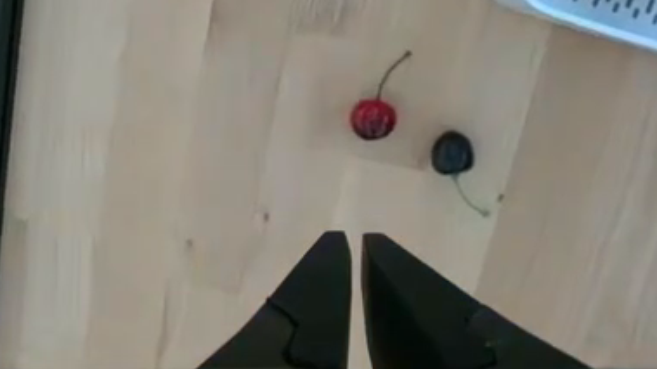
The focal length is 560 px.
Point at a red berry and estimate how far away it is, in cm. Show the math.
Pixel: (375, 113)
Opposite edges: (351, 119), (396, 119)
Span in pixels = 396 - 351 = 45 px
Real span ≈ 2.5 cm
Depth = focal length * real span / span in pixels = 560 * 2.5 / 45 = 31.1 cm
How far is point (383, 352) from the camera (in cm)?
8.8
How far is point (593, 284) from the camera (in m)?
0.331
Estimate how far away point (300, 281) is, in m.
0.083
